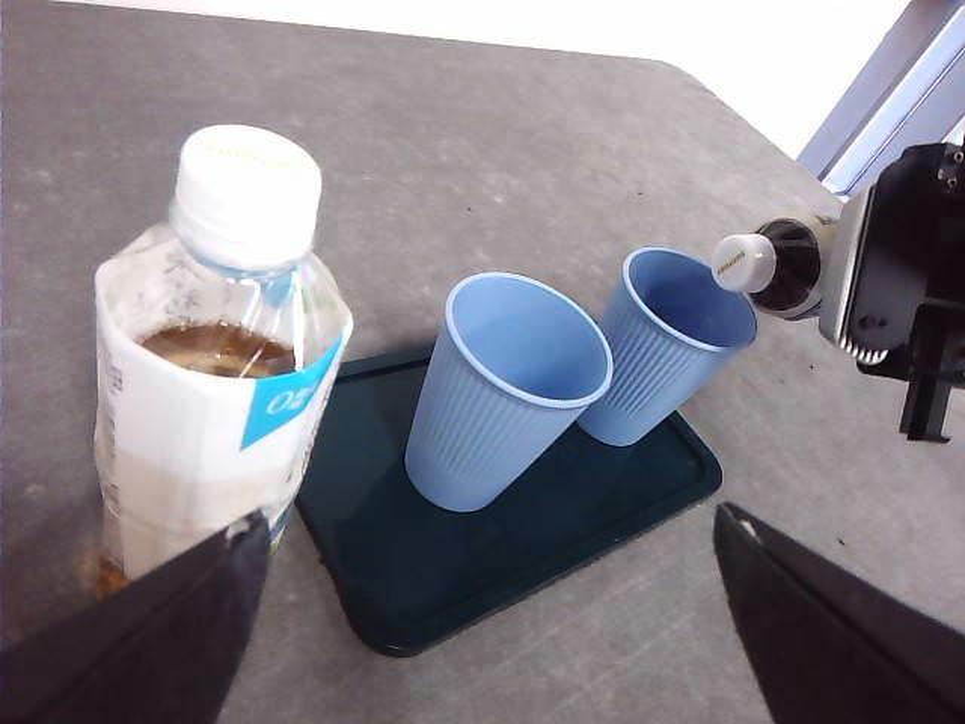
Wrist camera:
(1) To get to the bottle seen at x=226, y=320, which way along the depth axis does the tray seen at x=419, y=569 move, closer to the camera or farther from it?
1) closer
2) farther
Solution: 1
(2) in the photo, which way should the gripper shift sideways to get out of the way of the bottle seen at x=226, y=320?
1) left
2) right
Solution: 2
(3) Is the white cap seen at x=243, y=211 offset to the right relative to the end effector?
1) No
2) Yes
Solution: 1
(4) Determine whether the gripper lies to the right or left of the tray seen at x=419, y=569 in image coordinates.
1) right
2) left
Solution: 1
(5) Considering only vertical motion in the image, which direction moves the gripper away from the tray seen at x=419, y=569?
1) down
2) up
Solution: 2
(6) If a person carried the tray seen at x=419, y=569 to the white cap seen at x=243, y=211, would they be moving it farther from the camera or closer to the camera?
1) closer
2) farther
Solution: 1
